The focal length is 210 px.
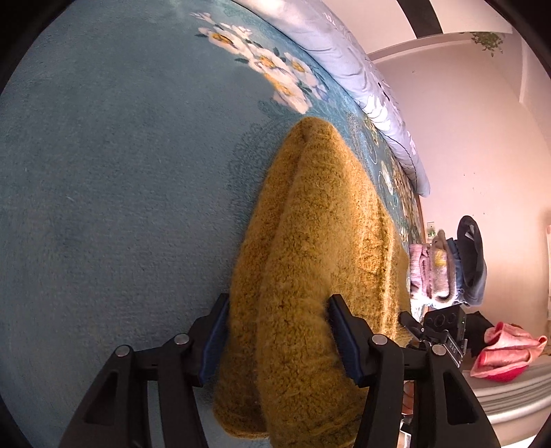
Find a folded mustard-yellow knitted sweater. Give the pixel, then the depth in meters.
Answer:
(310, 262), 0.104 meters

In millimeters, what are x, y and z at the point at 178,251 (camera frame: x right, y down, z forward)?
(-52, 5, 100)

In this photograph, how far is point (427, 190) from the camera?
2.931ft

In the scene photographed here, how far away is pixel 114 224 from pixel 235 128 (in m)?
0.11

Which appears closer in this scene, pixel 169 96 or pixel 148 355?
pixel 148 355

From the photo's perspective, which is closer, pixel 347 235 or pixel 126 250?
pixel 126 250

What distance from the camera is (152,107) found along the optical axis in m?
0.09

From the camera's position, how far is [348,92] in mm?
354

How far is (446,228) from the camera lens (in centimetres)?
164.3

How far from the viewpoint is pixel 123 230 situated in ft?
0.26

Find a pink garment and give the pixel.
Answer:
(506, 348)

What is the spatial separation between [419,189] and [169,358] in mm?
1125

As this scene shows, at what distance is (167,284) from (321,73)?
39.2cm

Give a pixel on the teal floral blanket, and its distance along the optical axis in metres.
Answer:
[114,179], 0.077 metres

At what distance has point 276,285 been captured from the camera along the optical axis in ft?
0.31

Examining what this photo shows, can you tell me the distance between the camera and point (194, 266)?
106mm

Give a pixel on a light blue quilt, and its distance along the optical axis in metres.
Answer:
(348, 65), 0.295 metres

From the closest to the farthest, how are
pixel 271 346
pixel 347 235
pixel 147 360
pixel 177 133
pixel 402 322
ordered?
pixel 147 360 < pixel 271 346 < pixel 177 133 < pixel 347 235 < pixel 402 322

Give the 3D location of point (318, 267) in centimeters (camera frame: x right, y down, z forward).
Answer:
(2.0, 1.3, 10.6)

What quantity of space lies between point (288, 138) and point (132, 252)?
0.464ft

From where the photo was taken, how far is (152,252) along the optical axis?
9.0 cm
